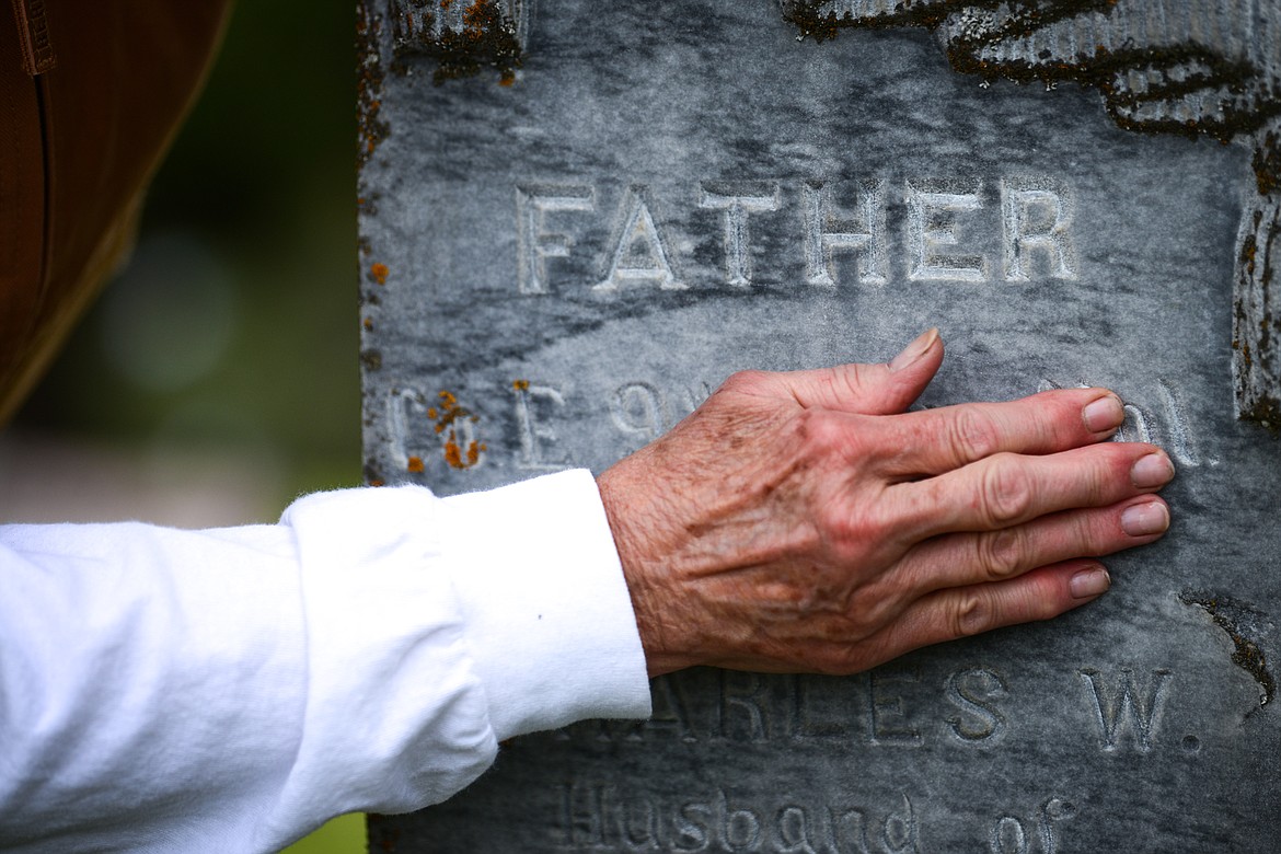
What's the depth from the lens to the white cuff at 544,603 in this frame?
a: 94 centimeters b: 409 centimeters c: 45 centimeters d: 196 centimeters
c
